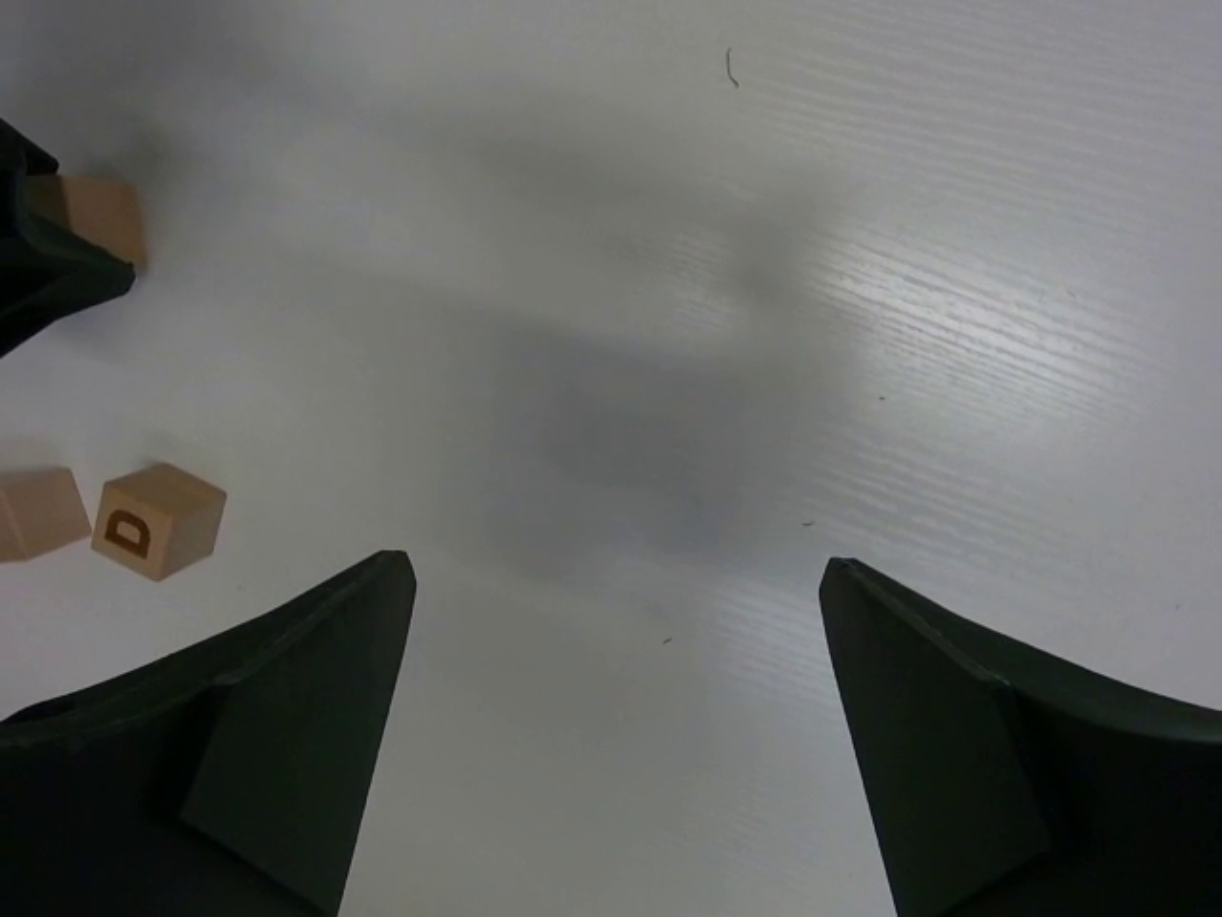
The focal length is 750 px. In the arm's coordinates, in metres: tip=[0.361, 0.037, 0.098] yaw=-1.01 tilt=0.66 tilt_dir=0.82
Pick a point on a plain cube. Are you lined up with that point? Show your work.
Plain cube: pixel (42, 512)
Spot straight below the gripper: (677, 459)
Error right in the image ~ -0.251 m
Error up in the image ~ -0.028 m
Image right, in the arm's axes = (cos(yaw), sin(yaw)) = (cos(-1.01), sin(-1.01)) = (0.532, -0.847)
Image up, in the arm's axes = (-sin(yaw), cos(yaw)) = (0.847, 0.532)
Move = error right * image right + error up * image up = -0.251 * (0.532, -0.847) + (-0.028) * (0.847, 0.532) = (-0.157, 0.198) m
New position = tip + move = (0.361, 0.037) + (-0.157, 0.198) = (0.204, 0.235) m
Distance to move = sqrt((-0.157)**2 + 0.198**2) = 0.253 m
Lined up (within 0.02 m)? 0.253 >= 0.02, so no
